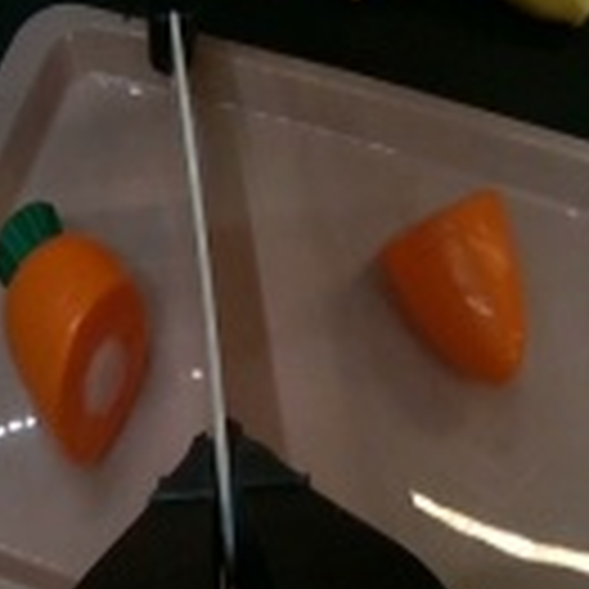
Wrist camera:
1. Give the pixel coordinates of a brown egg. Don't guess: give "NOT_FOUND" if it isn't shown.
NOT_FOUND
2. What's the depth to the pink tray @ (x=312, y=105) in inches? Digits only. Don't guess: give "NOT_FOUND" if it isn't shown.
10.1
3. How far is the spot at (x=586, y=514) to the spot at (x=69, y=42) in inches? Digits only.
8.2
